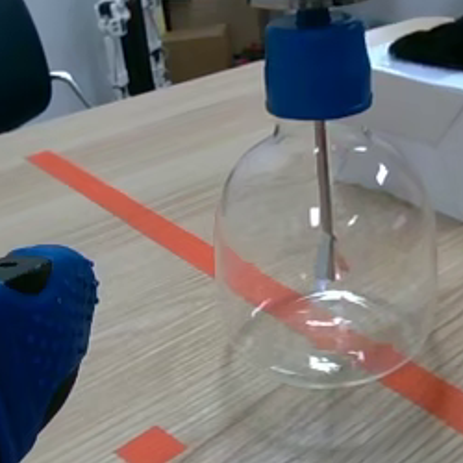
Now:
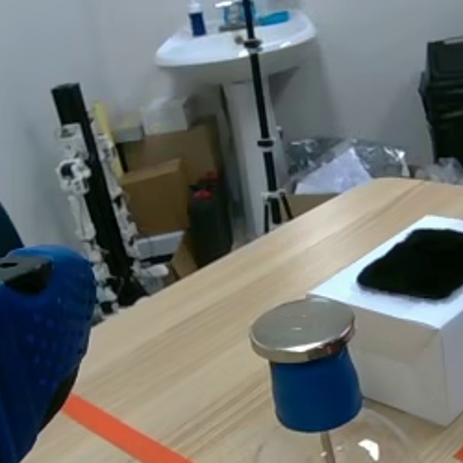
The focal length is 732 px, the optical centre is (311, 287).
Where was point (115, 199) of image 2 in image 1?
[153, 52]
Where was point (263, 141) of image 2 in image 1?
hidden
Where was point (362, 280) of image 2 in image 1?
[394, 49]
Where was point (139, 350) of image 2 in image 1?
[141, 129]
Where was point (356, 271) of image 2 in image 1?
[390, 42]
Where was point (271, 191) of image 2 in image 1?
hidden
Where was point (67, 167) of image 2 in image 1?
[106, 5]
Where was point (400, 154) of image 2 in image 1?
hidden
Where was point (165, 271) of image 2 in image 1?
hidden
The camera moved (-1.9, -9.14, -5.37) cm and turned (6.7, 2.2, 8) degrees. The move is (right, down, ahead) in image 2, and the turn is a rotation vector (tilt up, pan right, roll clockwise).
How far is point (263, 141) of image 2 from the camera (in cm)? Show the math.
Same point in image 1: hidden, so can't triangulate
Estimated depth ~ 196.8 cm
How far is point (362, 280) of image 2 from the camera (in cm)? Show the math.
Same point in image 1: (394, 49)
Lens distortion: small
Corrected for the turn = (394, 49) rotated by (-6.7, -2.2, -8) degrees = (337, 134)
Shift in y = 134 - 280 = -146 px
Pixels from centre = 134 - 287 = -153 px
Depth = (focal length * move down - pixels from centre * move ahead) / shift = (732 * (-9.14) - (-153) * (-5.37)) / (-146) = (-6690.48 - 821.61) / (-146) = -7512.09 / (-146) = 51.5 cm
